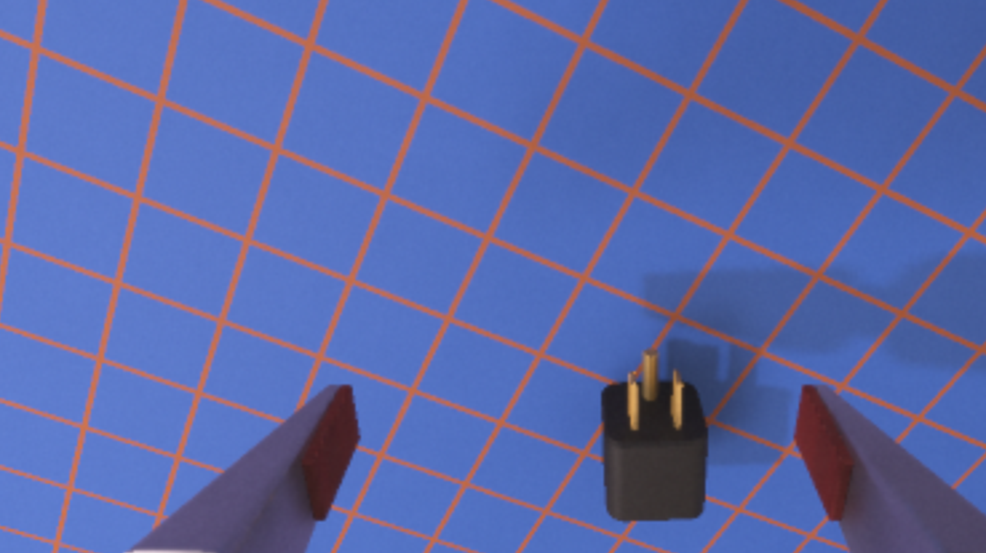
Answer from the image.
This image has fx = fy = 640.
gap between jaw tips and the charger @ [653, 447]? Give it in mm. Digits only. 57
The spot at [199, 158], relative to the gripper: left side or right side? left
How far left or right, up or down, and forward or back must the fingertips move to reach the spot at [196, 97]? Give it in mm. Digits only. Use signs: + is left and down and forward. [100, -54, 56]
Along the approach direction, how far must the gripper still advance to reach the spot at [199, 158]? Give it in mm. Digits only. 56
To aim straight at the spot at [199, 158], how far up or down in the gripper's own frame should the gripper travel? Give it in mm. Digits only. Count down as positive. -37
